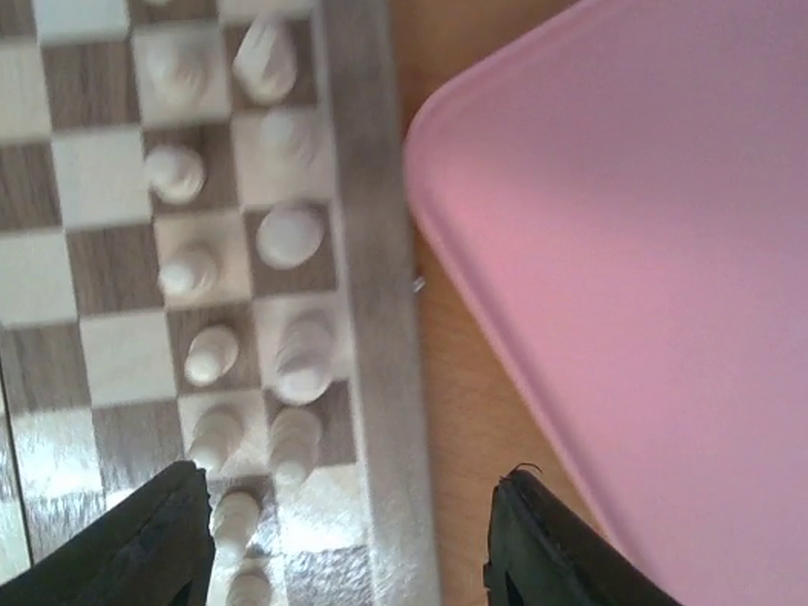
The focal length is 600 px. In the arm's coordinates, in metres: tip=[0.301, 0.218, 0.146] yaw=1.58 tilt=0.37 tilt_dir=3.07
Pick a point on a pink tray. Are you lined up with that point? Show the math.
Pink tray: at (623, 181)
Where the gripper would land: (348, 361)
Offset right in the image ≈ 0.105 m
Offset up in the image ≈ 0.065 m
Image right, in the arm's axes = (cos(yaw), sin(yaw)) = (cos(1.58), sin(1.58)) = (-0.009, 1.000)
Image up, in the arm's axes = (-sin(yaw), cos(yaw)) = (-1.000, -0.009)
Move = offset right × image right + offset up × image up = 0.105 × (-0.009, 1.000) + 0.065 × (-1.000, -0.009) = (-0.066, 0.104) m
Target = tip + move = (0.301, 0.218) + (-0.066, 0.104) = (0.235, 0.322) m
Length of the move = √((-0.066)² + 0.104²) = 0.123 m
Lined up (within 0.02 m)? 0.123 ≥ 0.02, so no
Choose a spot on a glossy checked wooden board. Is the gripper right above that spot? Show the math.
Glossy checked wooden board: at (23, 390)
Where the gripper would land: (348, 361)
Offset right in the image ≈ -0.111 m
Offset up in the image ≈ -0.010 m
Image right, in the arm's axes = (cos(yaw), sin(yaw)) = (cos(1.58), sin(1.58)) = (-0.009, 1.000)
Image up, in the arm's axes = (-sin(yaw), cos(yaw)) = (-1.000, -0.009)
Move = offset right × image right + offset up × image up = -0.111 × (-0.009, 1.000) + (-0.010) × (-1.000, -0.009) = (0.011, -0.111) m
Target = tip + move = (0.301, 0.218) + (0.011, -0.111) = (0.312, 0.107) m
Length of the move = √(0.011² + (-0.111)²) = 0.112 m
Lined up (within 0.02 m)? 0.112 ≥ 0.02, so no
